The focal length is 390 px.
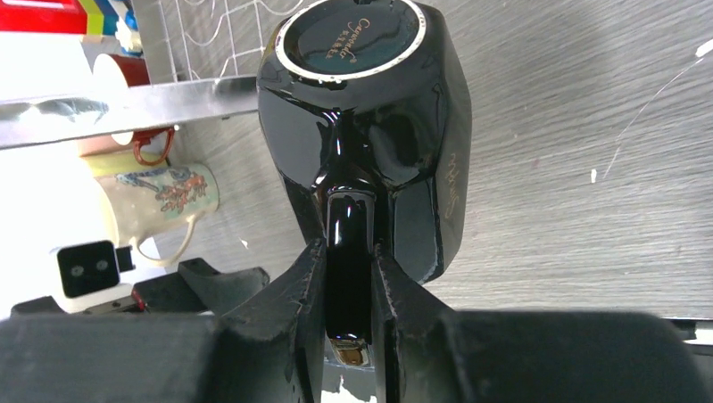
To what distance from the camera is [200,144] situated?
0.537 metres

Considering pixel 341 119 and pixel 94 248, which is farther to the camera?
pixel 94 248

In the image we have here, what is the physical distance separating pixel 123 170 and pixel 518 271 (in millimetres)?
520

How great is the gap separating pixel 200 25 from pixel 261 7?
0.391 ft

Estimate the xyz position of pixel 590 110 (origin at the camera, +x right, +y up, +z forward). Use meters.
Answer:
(0.141, 0.055, 0.232)

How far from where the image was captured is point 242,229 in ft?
1.719

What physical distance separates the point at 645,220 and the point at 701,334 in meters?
0.074

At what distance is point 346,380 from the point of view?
45.7cm

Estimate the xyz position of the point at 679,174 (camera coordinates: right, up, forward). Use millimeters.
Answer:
(180, 15, 213)

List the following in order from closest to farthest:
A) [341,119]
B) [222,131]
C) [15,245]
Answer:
[341,119] < [222,131] < [15,245]

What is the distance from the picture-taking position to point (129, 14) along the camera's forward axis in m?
0.533

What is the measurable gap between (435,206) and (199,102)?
5.20 inches

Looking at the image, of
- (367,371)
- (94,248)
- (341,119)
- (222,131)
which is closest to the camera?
(341,119)

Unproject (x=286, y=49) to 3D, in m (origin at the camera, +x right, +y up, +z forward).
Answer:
(-0.022, 0.049, 0.124)

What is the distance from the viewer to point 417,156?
0.125 metres

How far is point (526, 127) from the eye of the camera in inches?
10.16

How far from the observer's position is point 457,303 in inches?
13.00

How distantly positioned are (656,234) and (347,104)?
0.219 metres

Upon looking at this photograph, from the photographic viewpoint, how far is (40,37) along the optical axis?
746mm

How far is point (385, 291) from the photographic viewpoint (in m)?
0.095

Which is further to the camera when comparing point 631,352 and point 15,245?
point 15,245

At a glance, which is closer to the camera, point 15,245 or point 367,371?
point 367,371

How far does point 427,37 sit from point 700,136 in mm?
182
